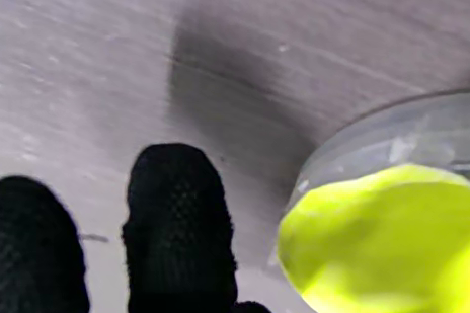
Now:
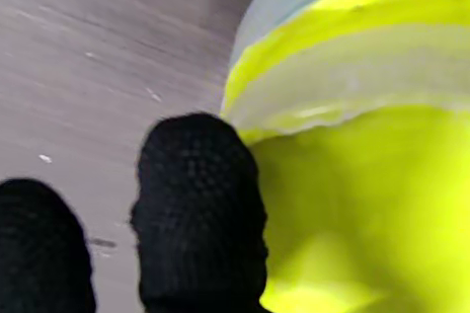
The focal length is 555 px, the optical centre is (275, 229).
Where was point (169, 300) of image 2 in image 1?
on the gripper
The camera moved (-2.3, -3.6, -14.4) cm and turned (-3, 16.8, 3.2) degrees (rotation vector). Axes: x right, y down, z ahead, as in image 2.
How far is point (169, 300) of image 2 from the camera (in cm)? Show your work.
In image 1: it moves with the camera, so can't triangulate
Depth by eye ~ 8.4 cm
